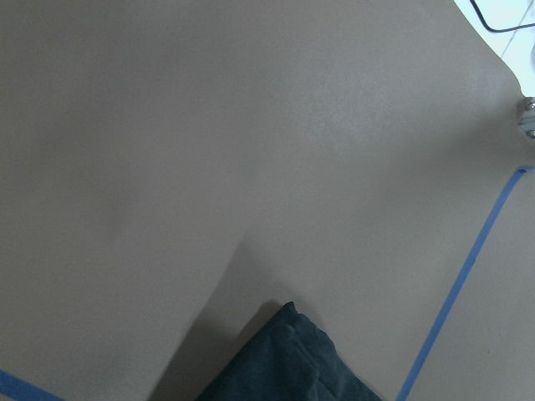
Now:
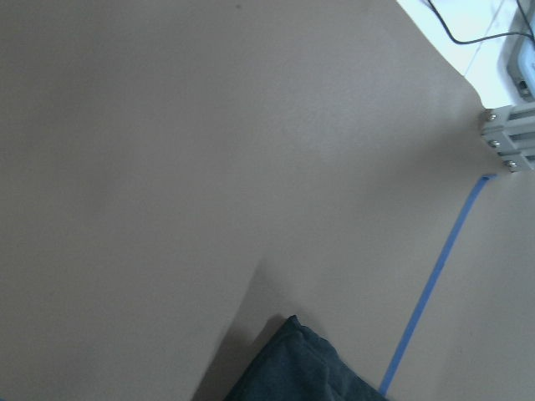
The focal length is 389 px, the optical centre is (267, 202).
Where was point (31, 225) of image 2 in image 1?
[47, 196]
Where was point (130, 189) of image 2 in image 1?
[152, 163]
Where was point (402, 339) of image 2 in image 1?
[429, 336]
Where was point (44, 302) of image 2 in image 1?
[58, 278]
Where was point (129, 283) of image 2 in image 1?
[147, 263]
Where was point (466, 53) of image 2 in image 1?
[499, 41]
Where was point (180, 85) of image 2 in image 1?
[208, 55]
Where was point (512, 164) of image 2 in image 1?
out of view
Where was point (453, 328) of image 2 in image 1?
[482, 327]
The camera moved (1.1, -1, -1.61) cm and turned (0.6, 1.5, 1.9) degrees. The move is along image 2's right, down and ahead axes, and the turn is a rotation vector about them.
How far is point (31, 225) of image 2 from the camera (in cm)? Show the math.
In image 1: (47, 196)
Lens distortion: small
Without the rotation = (47, 196) rotated by (-0.6, -1.5, -1.9) degrees = (33, 208)
Disparity in y = 208 - 225 = -17 px
Pixels from centre = 208 - 202 = 6 px
Depth = (focal length · move down - pixels from centre · move ahead) / disparity = (389 · (-1) - 6 · (-1.61)) / (-17) = (-389 - (-9.66)) / (-17) = -379.34 / (-17) = 22.3 cm
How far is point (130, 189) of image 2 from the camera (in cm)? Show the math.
In image 1: (152, 163)
Lens distortion: small
Without the rotation = (152, 163) rotated by (-0.6, -1.5, -1.9) degrees = (140, 171)
Disparity in y = 171 - 189 = -18 px
Pixels from centre = 171 - 202 = -31 px
Depth = (focal length · move down - pixels from centre · move ahead) / disparity = (389 · (-1) - (-31) · (-1.61)) / (-18) = (-389 - 49.91) / (-18) = -438.91 / (-18) = 24.4 cm
